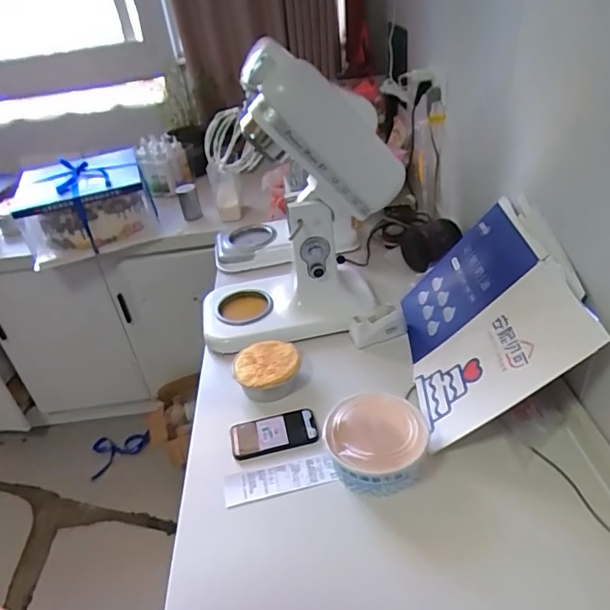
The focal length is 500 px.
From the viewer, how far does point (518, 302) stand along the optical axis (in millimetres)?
834

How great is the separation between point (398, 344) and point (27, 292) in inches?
48.23

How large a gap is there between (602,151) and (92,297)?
1.463 meters

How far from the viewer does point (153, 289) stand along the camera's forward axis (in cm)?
162.8

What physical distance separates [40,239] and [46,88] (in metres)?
0.657

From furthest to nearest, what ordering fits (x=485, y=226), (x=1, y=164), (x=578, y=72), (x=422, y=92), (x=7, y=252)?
(x=1, y=164), (x=7, y=252), (x=422, y=92), (x=485, y=226), (x=578, y=72)

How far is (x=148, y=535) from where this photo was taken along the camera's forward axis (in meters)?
1.618

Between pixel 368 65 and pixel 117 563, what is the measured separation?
1.872m

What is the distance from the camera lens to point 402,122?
5.580 ft

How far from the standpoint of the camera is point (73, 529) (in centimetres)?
164.8

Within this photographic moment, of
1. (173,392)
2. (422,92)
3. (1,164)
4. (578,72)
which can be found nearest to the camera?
(578,72)

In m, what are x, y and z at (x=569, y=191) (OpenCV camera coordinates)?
(0.422, -0.181, 0.796)

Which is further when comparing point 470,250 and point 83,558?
point 83,558

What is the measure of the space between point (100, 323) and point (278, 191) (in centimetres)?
77.2

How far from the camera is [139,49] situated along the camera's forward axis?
185.6 centimetres

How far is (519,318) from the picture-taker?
814mm

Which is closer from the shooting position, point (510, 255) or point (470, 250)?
point (510, 255)

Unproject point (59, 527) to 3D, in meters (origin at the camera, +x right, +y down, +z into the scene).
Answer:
(-0.819, 0.743, 1.662)

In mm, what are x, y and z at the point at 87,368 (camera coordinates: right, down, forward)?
(-805, 236, 1844)

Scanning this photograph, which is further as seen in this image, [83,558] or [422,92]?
[83,558]

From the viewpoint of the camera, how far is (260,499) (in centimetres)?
77.9

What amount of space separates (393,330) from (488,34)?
27.80 inches

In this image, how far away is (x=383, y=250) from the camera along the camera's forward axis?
135.4cm
